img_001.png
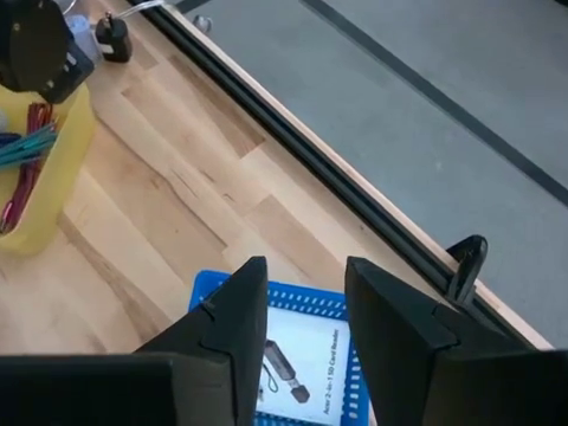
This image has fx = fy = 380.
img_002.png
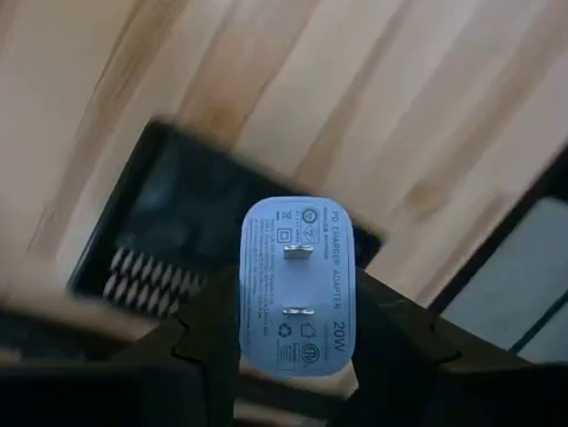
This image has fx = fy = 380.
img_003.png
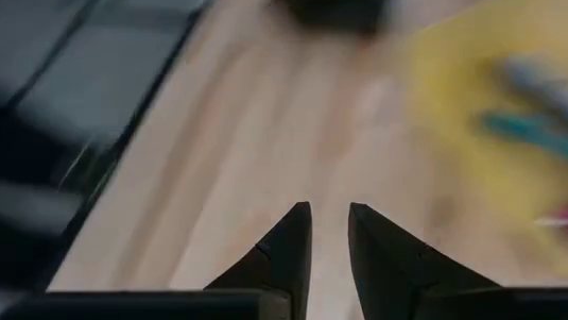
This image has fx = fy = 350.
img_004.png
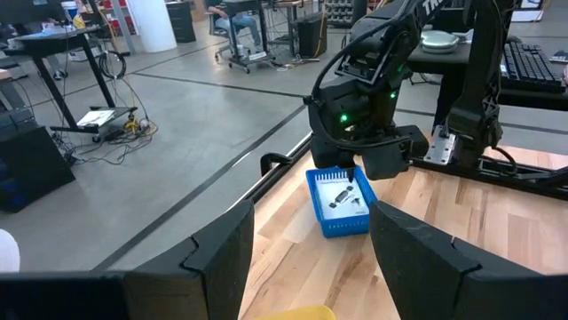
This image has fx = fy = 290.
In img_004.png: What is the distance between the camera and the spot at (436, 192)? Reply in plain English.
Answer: Estimated at 59.5 centimetres.
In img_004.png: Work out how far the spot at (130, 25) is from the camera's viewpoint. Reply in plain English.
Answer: The camera is 543.9 centimetres from the spot at (130, 25).
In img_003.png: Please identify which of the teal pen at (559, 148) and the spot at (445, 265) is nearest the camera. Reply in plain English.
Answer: The spot at (445, 265), I think.
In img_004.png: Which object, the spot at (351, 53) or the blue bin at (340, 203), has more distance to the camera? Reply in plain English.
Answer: It's the blue bin at (340, 203).
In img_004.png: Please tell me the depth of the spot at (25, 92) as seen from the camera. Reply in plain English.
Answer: 386.4 centimetres or so.
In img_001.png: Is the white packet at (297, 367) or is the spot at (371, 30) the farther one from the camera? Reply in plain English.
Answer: the spot at (371, 30)
